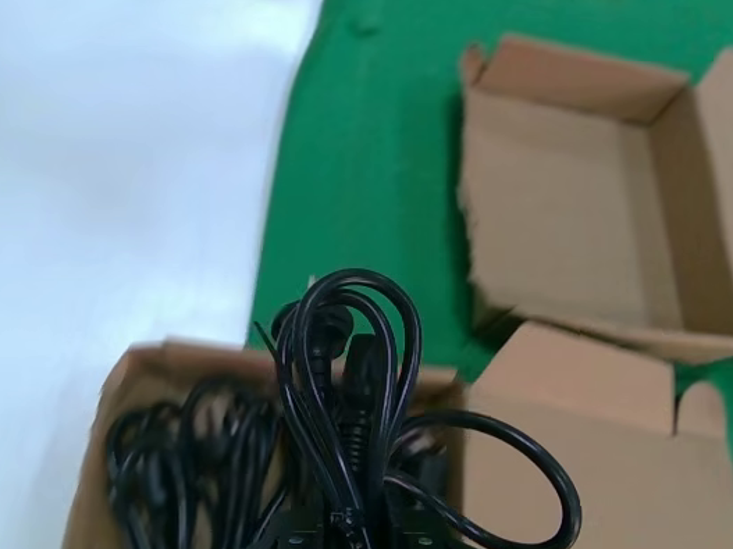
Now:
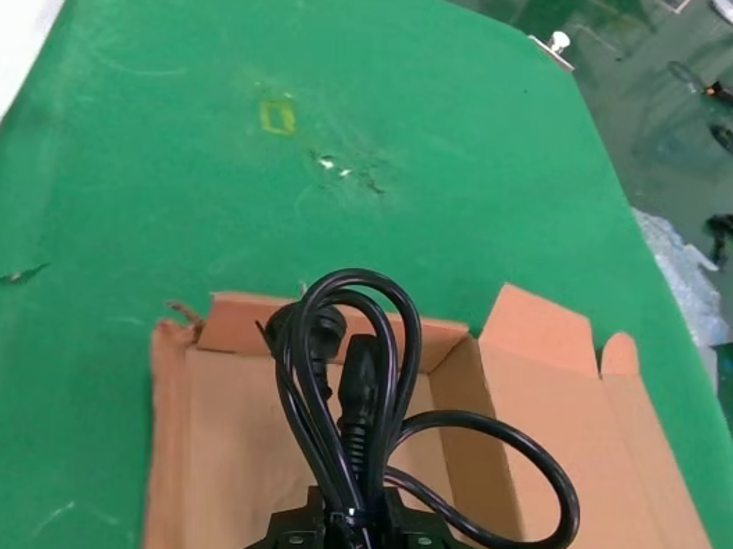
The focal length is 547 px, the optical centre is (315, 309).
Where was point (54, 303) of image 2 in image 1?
[385, 54]
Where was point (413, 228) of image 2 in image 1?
[641, 25]
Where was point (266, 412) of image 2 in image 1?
[523, 131]
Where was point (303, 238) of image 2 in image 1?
[549, 27]
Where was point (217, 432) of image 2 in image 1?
[491, 138]
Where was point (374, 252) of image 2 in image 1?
[606, 40]
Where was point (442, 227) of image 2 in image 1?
[668, 25]
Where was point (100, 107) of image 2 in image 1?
out of view
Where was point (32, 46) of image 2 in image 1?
out of view
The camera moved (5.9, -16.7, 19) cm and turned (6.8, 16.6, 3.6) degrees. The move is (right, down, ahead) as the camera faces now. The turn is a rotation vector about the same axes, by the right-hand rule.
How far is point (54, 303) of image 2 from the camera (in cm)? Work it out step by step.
Match in image 1: (385, 54)
Lens distortion: small
With the camera's turn undone = (385, 54) rotated by (-6.8, -16.6, -3.6) degrees = (212, 129)
Disparity in y = 129 - 303 = -174 px
Pixels from centre = 129 - 309 = -180 px
Depth = (focal length · move down - pixels from centre · move ahead) / disparity = (547 · (-16.7) - (-180) · 19) / (-174) = (-9134.9 - (-3420)) / (-174) = -5714.9 / (-174) = 32.8 cm
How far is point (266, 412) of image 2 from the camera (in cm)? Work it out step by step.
Match in image 1: (523, 131)
Lens distortion: small
With the camera's turn undone = (523, 131) rotated by (-6.8, -16.6, -3.6) degrees = (343, 202)
Disparity in y = 202 - 412 = -210 px
Pixels from centre = 202 - 309 = -107 px
Depth = (focal length · move down - pixels from centre · move ahead) / disparity = (547 · (-16.7) - (-107) · 19) / (-210) = (-9134.9 - (-2033)) / (-210) = -7101.9 / (-210) = 33.8 cm
